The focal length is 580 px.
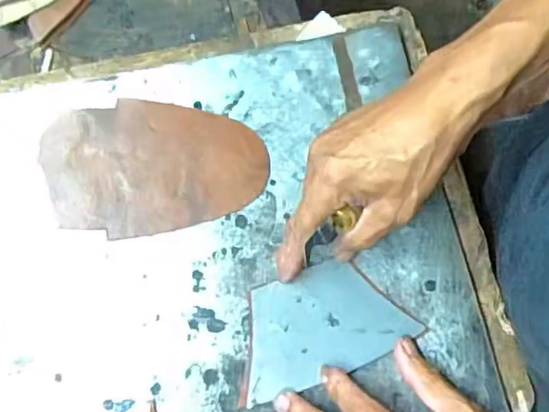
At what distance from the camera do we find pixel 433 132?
33.0 centimetres

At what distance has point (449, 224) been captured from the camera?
412 mm

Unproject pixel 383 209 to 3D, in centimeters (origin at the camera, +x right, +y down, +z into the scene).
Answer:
(6.6, 0.2, 35.0)

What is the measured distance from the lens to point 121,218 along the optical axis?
1.347 ft

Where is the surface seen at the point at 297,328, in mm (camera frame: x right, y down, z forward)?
(15, 82, 389)

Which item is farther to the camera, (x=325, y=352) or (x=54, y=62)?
(x=54, y=62)

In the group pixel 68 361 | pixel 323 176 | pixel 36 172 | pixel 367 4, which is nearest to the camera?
pixel 323 176

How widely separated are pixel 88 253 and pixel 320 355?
0.573 ft

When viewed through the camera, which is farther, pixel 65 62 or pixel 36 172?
pixel 65 62

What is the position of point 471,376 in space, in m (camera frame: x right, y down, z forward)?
(0.129, 0.112, 0.381)

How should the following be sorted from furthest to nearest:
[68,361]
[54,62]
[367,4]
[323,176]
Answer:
1. [367,4]
2. [54,62]
3. [68,361]
4. [323,176]

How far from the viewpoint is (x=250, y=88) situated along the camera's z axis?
439mm

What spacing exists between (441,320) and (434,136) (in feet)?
0.436

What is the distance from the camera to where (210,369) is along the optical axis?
38.2cm

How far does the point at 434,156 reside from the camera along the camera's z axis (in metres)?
0.335

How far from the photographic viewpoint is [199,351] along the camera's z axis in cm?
38.5

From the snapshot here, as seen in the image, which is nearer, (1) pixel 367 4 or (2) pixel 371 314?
(2) pixel 371 314

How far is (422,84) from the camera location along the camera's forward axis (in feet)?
1.128

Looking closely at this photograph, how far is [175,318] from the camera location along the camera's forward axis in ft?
1.283

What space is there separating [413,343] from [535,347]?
74 mm

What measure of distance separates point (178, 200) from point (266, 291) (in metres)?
0.090

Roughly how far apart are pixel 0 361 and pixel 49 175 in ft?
0.430

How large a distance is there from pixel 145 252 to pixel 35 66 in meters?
0.199
